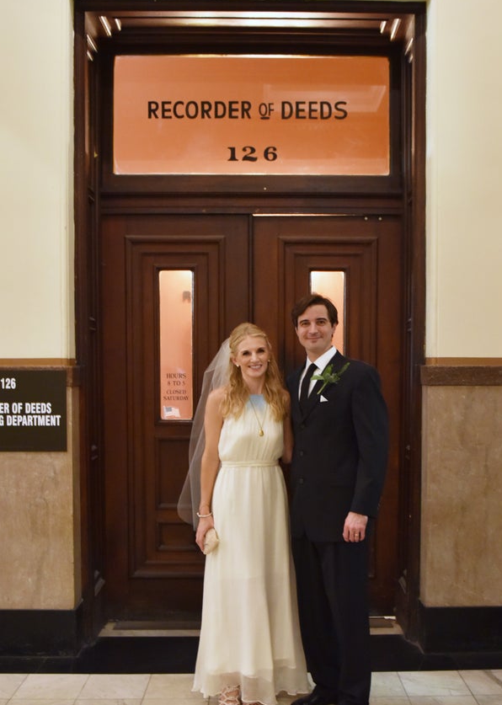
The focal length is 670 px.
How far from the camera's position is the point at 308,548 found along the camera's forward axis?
9.83ft

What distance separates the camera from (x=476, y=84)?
363cm

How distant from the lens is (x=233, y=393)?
10.1ft

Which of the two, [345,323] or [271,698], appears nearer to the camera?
[271,698]

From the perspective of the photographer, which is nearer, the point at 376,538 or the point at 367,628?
the point at 367,628

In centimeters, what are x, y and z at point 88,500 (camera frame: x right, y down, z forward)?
(-93, 85, 384)

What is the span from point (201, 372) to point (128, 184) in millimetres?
1209

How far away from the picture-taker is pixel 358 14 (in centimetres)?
377

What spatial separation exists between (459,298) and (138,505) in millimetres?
2234

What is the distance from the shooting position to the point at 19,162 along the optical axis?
363 centimetres

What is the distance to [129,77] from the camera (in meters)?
4.09

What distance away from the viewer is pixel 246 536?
3002 mm

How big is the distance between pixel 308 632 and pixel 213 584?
0.49 m

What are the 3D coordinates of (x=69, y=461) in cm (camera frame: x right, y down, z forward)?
(-98, 59, 363)

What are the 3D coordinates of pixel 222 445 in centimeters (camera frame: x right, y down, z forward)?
(-13, 43, 309)

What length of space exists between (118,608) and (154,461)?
94 cm

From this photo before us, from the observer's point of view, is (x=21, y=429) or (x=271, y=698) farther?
(x=21, y=429)

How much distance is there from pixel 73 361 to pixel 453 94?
2513 mm

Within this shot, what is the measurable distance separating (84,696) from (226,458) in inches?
52.6

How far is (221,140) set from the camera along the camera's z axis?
410cm

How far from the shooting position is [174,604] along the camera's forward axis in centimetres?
406
